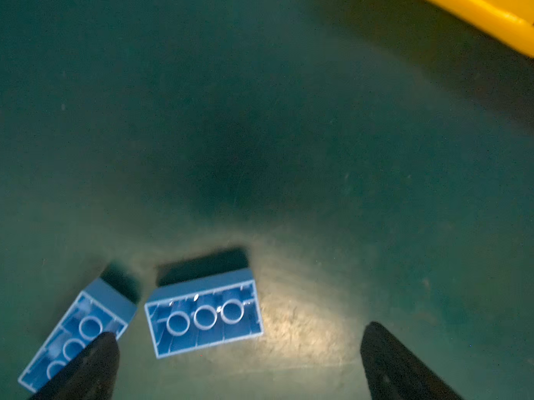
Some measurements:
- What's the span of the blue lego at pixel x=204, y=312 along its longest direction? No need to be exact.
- I make the blue lego at pixel x=204, y=312 about 0.07 meters.
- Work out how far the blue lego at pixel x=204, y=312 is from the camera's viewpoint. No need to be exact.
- It's 0.16 meters away.
